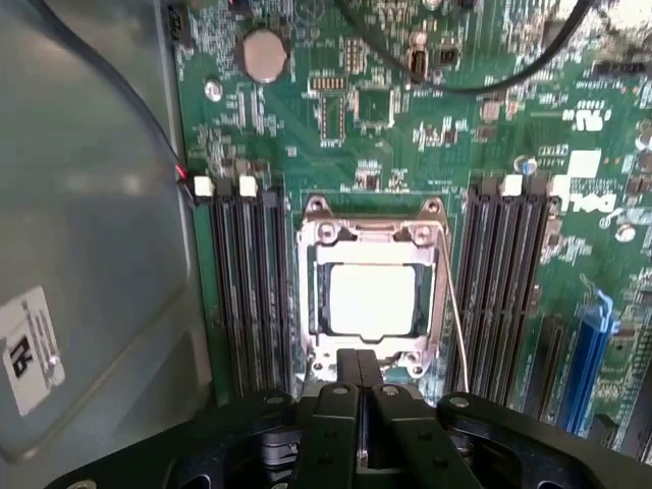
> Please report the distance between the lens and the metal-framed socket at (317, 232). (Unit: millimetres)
about 198 mm
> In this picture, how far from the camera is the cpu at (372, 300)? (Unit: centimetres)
about 20.7 cm
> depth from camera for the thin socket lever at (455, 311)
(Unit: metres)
about 0.209 m
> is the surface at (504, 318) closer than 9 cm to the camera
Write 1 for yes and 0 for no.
0
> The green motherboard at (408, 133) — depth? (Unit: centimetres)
about 18.4 cm
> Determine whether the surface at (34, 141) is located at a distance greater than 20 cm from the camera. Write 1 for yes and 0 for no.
0
